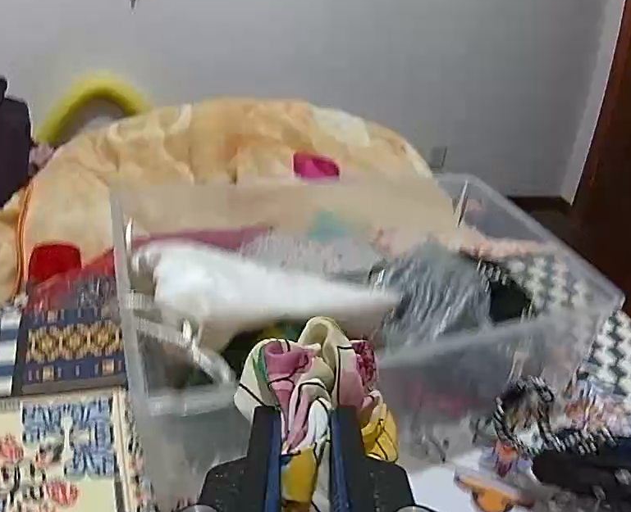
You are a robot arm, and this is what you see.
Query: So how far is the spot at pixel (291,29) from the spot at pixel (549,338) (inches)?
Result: about 60.4 in
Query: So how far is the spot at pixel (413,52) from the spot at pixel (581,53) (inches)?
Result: about 37.0 in
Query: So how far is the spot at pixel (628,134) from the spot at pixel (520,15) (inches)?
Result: about 29.7 in
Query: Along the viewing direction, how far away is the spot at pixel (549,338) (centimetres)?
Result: about 23.4 cm
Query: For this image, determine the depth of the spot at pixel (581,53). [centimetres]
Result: about 199.8 cm
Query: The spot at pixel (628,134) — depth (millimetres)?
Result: about 1967 mm
